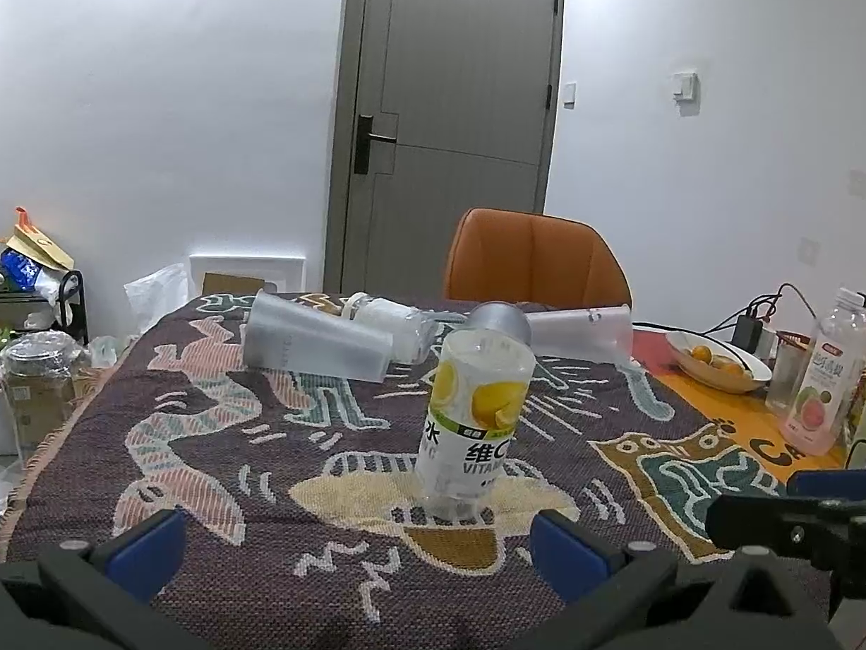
> Would you need to subtract from the fruit bowl at 735,383's x-coordinate to reach the centre's x?
Yes
> To tow the fruit bowl at 735,383 toward the nearer side edge of the picture, do you pull it right?
Yes
